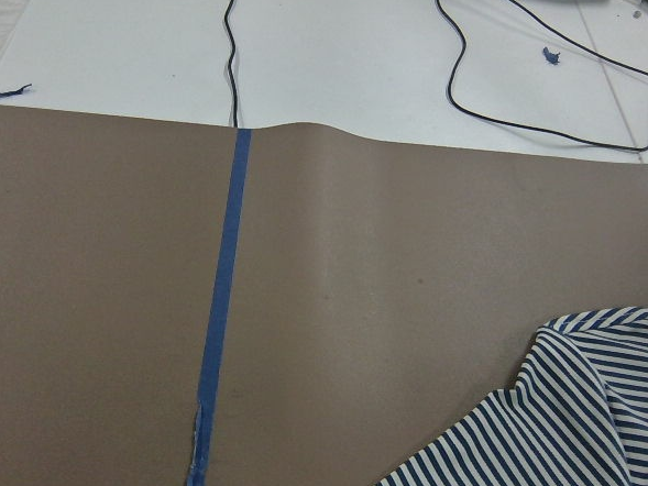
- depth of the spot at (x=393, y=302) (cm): 30.9
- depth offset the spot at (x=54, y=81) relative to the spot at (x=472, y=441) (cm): 25.2
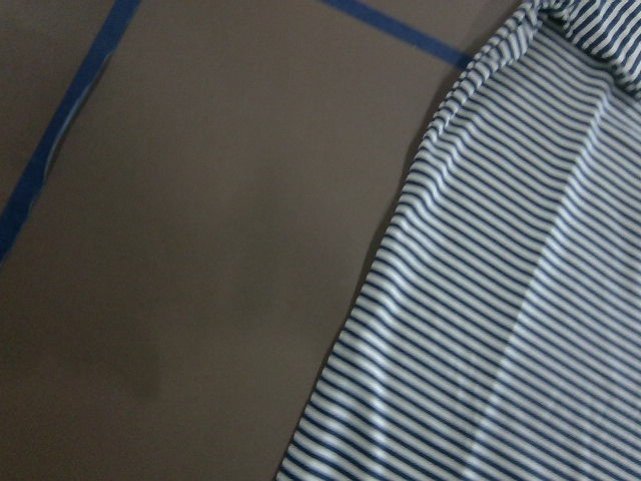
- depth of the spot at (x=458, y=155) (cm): 24.2
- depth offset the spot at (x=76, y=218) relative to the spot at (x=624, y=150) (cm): -6.7
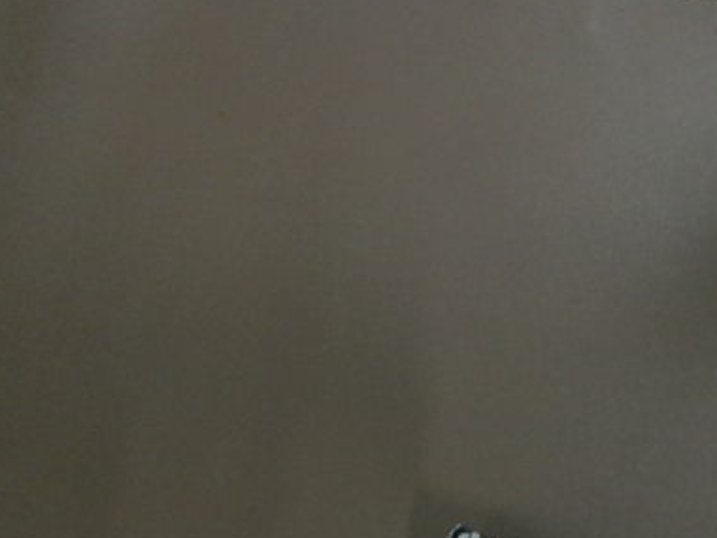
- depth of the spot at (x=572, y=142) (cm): 31.2
